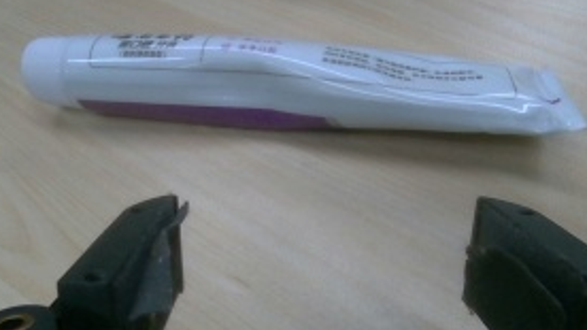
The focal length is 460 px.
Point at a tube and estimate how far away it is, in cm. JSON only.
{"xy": [243, 81], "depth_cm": 16.3}
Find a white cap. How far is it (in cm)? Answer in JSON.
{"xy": [43, 54], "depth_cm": 17.8}
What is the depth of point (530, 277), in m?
0.076
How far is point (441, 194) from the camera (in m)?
0.155
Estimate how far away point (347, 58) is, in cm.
15.8
